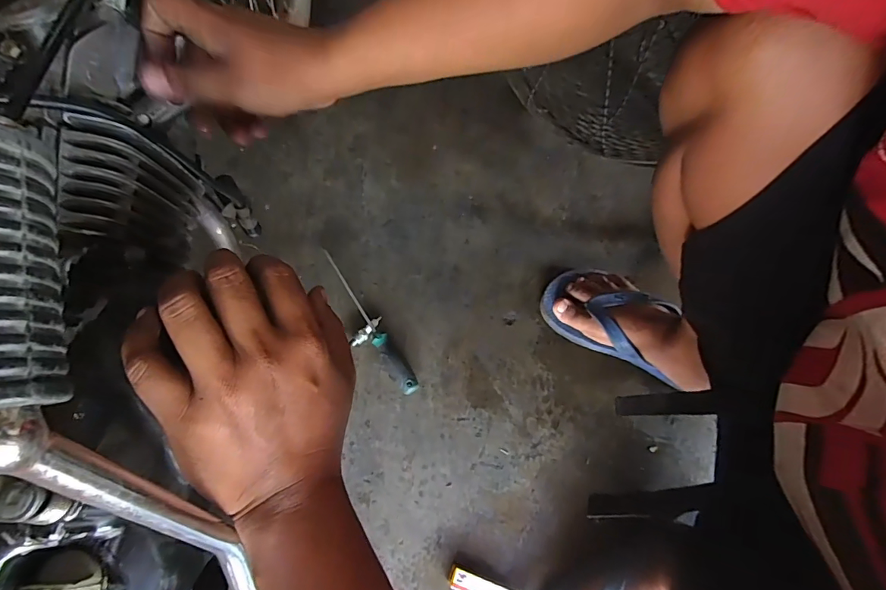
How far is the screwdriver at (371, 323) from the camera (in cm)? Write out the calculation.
Opposite edges: (323, 250), (409, 395)
Actual size across the view ≈ 22.6 cm
Apparent size = √((409 - 323)² + (395 - 250)²) = 169 px
Focal length ≈ 440 px
Depth = focal length × actual size / apparent size = 440 × 22.6 / 169 = 58.8 cm
